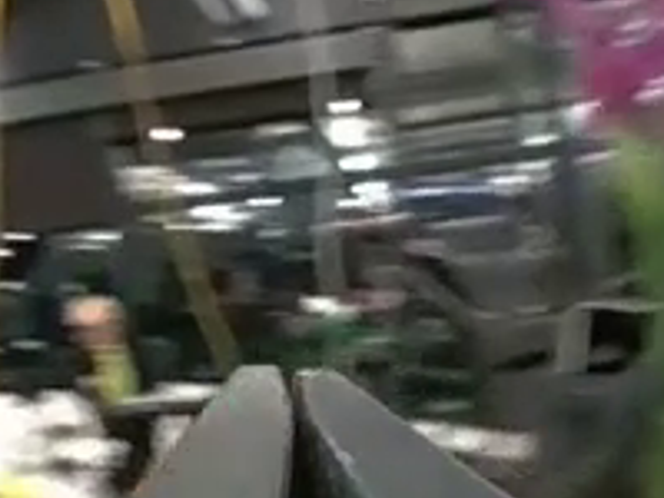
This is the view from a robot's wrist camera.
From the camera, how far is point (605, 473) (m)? 0.39
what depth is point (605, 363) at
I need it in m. 0.45
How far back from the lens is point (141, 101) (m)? 4.54
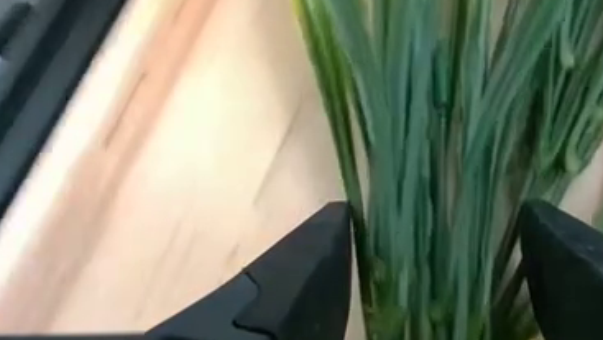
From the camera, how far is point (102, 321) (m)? 0.12
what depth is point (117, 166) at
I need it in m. 0.13
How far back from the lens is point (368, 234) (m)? 0.11
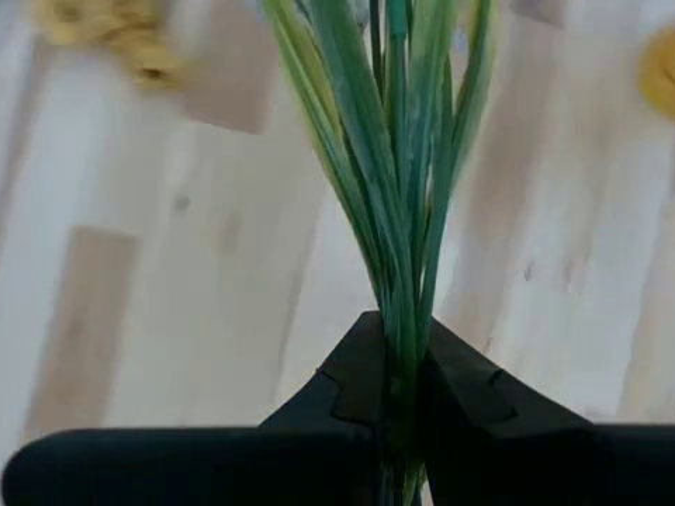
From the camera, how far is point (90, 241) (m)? 0.26
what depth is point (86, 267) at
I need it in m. 0.26
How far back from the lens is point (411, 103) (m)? 0.09
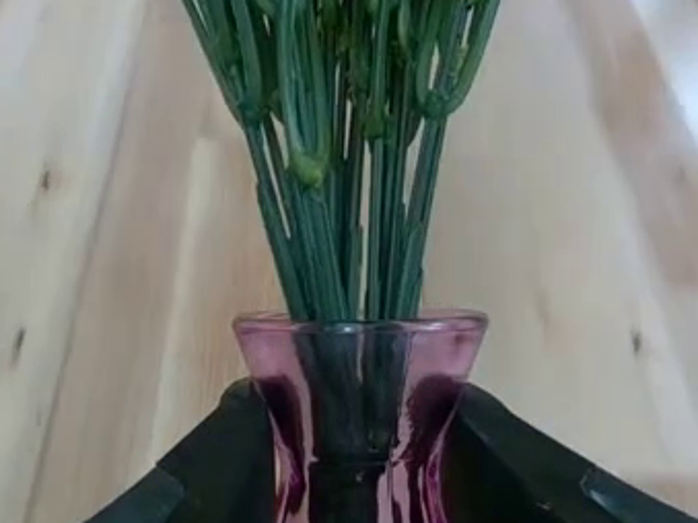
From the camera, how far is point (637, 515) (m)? 0.06
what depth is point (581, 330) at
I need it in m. 0.24
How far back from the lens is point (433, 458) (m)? 0.09
